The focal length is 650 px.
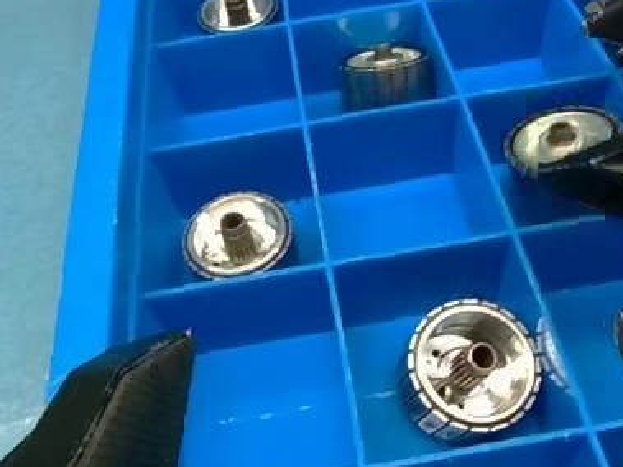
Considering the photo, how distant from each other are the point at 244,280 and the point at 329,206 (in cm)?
6.0

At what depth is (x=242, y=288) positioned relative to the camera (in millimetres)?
181

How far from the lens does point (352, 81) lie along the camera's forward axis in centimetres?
23.5

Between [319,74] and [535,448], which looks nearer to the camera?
[535,448]

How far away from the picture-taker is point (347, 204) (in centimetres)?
22.9

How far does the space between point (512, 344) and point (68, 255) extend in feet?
0.38

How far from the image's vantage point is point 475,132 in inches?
7.89

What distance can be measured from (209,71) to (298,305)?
111 mm

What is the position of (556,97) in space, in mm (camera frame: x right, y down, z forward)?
(80, -44, 210)

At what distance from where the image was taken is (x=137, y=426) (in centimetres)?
8.0

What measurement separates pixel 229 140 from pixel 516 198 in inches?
3.73

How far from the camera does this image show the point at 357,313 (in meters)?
0.20

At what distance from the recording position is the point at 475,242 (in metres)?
0.18

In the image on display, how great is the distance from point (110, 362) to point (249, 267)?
10.7cm

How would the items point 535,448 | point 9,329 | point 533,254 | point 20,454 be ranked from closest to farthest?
point 20,454 < point 535,448 < point 533,254 < point 9,329

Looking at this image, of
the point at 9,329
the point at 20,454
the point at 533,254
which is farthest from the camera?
the point at 9,329

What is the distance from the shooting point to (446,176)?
23.1 cm

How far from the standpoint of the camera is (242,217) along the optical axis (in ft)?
0.64

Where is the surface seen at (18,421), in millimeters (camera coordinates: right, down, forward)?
(-94, 61, 210)

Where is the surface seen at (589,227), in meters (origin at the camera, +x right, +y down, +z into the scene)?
(0.077, -0.002, 0.177)

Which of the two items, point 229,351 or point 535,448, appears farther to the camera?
point 229,351

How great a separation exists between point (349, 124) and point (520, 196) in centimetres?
6.1

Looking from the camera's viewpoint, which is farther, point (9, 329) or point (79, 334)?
point (9, 329)
